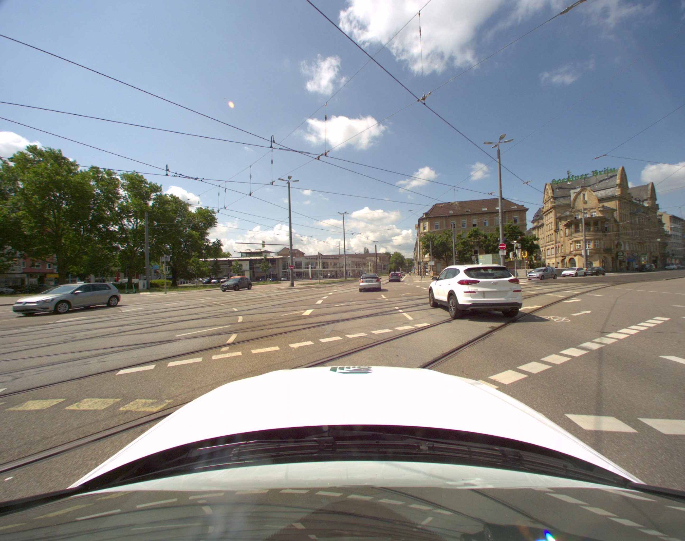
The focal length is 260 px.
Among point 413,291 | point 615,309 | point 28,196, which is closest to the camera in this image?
point 615,309

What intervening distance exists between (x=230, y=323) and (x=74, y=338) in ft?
12.1

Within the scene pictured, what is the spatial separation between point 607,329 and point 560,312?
88.2 inches

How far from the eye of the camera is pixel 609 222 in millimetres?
59635

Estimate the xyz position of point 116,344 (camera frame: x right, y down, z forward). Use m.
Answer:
(-5.32, 1.72, 5.90)

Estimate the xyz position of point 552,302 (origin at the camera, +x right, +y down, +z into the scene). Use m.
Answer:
(8.46, 1.35, 10.55)

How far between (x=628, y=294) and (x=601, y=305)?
5393 millimetres

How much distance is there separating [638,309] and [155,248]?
186ft

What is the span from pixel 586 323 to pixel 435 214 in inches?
2531

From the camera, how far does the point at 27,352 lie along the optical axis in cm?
542

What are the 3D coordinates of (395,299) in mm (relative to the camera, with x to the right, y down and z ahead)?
(2510, 1589, 13419)

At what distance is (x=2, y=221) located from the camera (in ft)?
103

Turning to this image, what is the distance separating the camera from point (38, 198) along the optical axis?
104 ft

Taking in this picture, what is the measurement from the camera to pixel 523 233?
180 ft

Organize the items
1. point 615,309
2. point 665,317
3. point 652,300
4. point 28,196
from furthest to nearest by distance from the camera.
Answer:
1. point 28,196
2. point 652,300
3. point 615,309
4. point 665,317

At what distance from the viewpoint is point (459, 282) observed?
7.39 meters

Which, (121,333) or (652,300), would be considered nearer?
(121,333)

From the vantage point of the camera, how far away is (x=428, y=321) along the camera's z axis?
7255mm

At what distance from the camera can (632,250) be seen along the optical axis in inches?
2685

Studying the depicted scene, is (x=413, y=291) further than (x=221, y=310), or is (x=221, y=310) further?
(x=413, y=291)

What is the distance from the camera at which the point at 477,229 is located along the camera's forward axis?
56.4 m

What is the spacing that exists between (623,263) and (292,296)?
8608cm

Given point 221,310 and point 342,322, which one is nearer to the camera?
point 342,322
